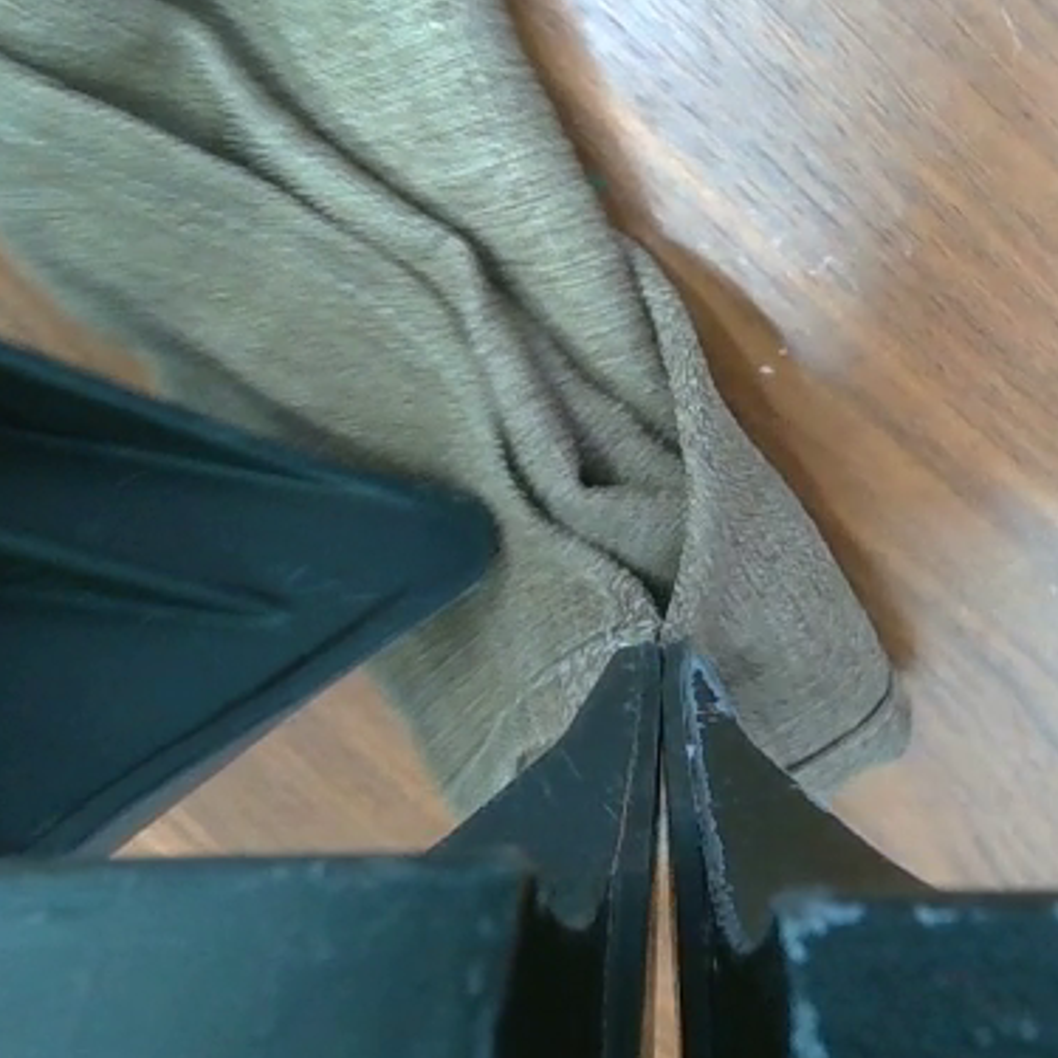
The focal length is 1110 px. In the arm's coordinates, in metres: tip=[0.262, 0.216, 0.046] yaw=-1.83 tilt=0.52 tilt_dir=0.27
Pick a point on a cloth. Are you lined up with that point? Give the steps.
Cloth: at (221, 80)
Spot straight below the gripper: (696, 612)
Offset right in the image ≈ -0.072 m
Offset up in the image ≈ 0.072 m
Image right, in the arm's axes = (cos(yaw), sin(yaw)) = (cos(-1.83), sin(-1.83)) = (-0.256, -0.967)
Image up, in the arm's axes = (-sin(yaw), cos(yaw)) = (0.967, -0.256)
Move = offset right × image right + offset up × image up = -0.072 × (-0.256, -0.967) + 0.072 × (0.967, -0.256) = (0.088, 0.051) m
Goal = tip + move = (0.262, 0.216) + (0.088, 0.051) = (0.350, 0.267) m
Length of the move = √(0.088² + 0.051²) = 0.102 m
Lined up (within 0.02 m)? 0.102 ≥ 0.02, so no
